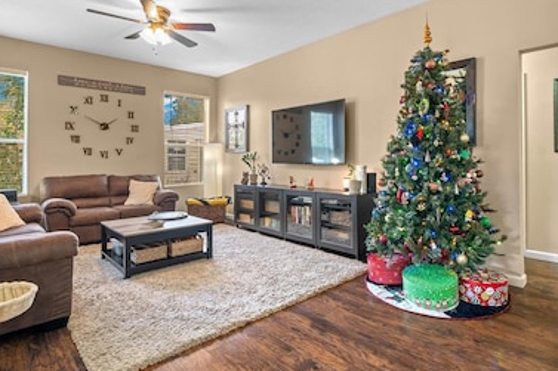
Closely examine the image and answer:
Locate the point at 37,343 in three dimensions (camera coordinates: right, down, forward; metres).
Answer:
(-1.45, 0.94, 2.30)

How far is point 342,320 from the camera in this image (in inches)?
97.0

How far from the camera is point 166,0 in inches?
133

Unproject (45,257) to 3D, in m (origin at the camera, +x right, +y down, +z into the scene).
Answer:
(-1.47, 0.44, 2.34)

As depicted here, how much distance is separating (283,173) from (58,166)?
327 centimetres

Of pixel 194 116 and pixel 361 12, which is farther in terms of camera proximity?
pixel 194 116

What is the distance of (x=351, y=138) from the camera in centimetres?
421

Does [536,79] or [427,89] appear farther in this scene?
[536,79]

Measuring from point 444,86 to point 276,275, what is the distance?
2227 mm

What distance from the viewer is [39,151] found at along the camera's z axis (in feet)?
16.5

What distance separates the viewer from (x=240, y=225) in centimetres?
552

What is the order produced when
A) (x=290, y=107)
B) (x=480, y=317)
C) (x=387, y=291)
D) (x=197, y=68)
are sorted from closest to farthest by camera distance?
(x=480, y=317), (x=387, y=291), (x=290, y=107), (x=197, y=68)

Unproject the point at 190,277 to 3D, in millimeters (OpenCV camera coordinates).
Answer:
(-784, 806, 3267)

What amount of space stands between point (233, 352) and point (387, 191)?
5.53 ft

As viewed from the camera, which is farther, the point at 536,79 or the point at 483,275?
the point at 536,79

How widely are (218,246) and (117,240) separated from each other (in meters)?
1.17

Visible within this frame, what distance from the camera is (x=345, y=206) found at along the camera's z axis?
12.8ft

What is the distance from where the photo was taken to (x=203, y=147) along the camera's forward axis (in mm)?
6617

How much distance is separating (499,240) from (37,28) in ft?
18.4

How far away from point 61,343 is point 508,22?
4.13 m

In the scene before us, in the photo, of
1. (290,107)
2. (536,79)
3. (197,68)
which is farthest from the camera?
(197,68)

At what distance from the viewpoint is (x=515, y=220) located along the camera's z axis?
9.34 feet

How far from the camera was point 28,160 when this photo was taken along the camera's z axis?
497 cm
